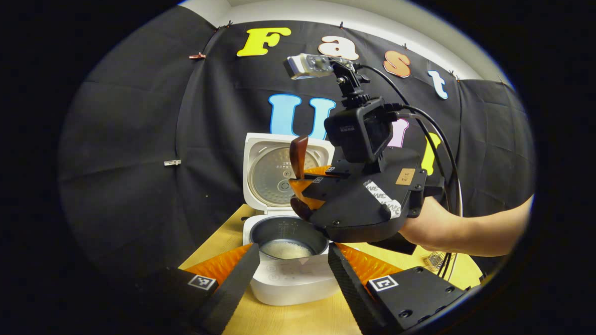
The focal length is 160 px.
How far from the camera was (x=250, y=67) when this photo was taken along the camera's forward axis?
2.208ft

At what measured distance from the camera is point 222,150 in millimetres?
767

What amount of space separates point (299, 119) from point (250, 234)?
61.1 cm

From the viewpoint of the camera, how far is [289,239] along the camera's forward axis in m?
0.47

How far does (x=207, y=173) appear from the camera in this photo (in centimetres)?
78.2

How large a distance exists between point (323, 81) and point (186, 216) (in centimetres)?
118.5

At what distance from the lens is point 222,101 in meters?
0.71

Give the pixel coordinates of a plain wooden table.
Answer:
(301, 325)

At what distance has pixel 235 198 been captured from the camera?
2.698 feet

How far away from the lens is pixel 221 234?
49.3 centimetres

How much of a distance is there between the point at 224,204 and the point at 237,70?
856 millimetres

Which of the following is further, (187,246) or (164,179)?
(187,246)

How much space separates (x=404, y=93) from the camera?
673 mm

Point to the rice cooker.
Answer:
[291, 270]

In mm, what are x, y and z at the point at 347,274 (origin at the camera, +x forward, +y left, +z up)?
(83, -35, -82)

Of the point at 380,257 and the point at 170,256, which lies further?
the point at 170,256

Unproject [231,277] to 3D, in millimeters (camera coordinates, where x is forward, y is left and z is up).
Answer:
(74, 43, -81)

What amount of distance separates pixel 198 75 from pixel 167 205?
0.86 m
